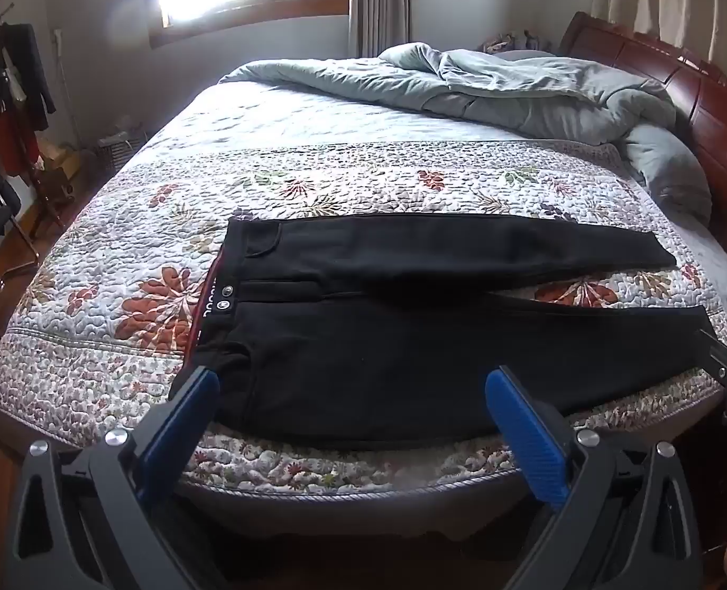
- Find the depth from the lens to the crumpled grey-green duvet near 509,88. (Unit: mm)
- about 804 millimetres
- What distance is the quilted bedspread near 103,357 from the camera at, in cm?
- about 33.7 centimetres
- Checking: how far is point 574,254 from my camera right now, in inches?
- about 18.3 inches
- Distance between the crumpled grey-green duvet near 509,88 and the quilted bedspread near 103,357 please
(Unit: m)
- about 1.208 metres
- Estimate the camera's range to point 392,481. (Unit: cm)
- about 28.5 centimetres
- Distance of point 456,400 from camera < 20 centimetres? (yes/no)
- no
